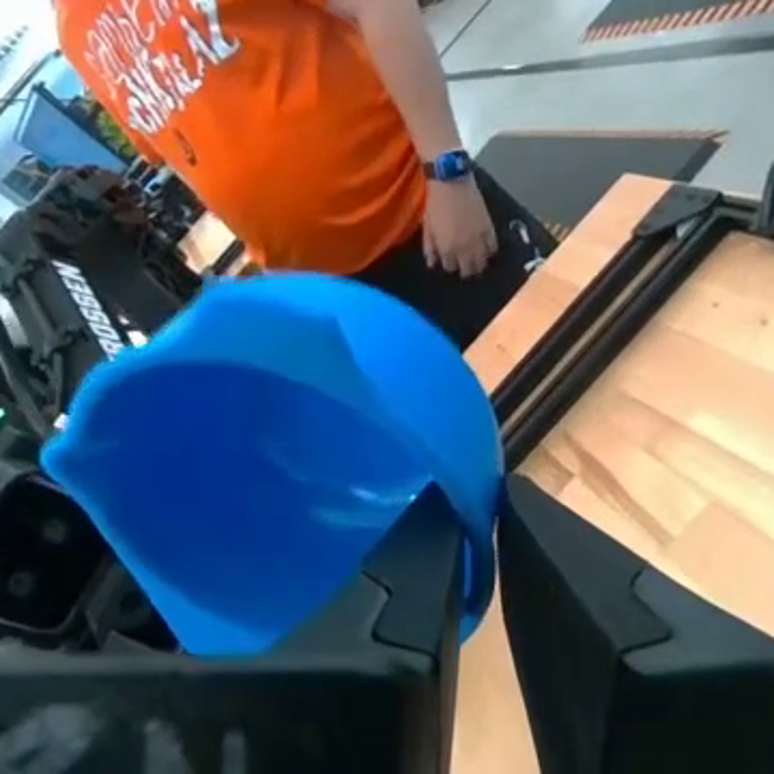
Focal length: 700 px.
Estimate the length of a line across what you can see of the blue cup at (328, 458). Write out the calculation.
Actual span ≈ 6.9 cm
Edges: (58, 482), (499, 444)
Span in pixels = sqrt((499 - 58)^2 + (482 - 444)^2) = 443 px
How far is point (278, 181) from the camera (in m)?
0.792
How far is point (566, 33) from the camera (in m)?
3.089
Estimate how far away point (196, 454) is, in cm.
12.2
